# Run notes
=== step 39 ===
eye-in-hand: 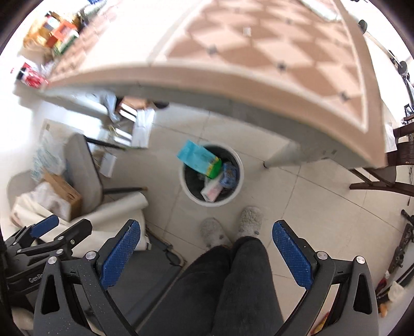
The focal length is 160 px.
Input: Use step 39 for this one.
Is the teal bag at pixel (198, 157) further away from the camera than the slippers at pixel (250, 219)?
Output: No.
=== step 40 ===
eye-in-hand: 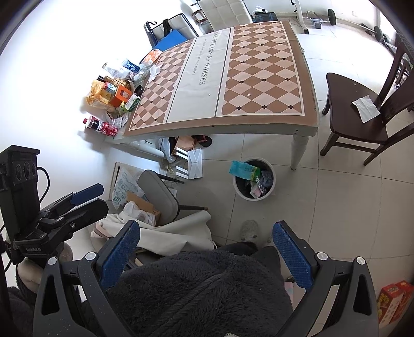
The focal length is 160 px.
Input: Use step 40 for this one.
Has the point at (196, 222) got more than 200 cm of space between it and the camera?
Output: No.
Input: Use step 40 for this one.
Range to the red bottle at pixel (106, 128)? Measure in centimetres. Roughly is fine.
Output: 77
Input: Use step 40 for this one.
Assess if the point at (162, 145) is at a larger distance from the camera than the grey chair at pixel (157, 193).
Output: Yes.
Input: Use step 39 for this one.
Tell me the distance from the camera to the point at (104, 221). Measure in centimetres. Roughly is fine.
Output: 60
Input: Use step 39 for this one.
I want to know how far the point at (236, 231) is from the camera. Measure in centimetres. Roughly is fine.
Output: 85
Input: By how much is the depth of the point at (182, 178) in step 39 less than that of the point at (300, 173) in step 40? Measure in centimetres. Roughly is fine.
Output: 34
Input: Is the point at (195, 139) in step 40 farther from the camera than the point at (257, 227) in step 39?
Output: Yes.
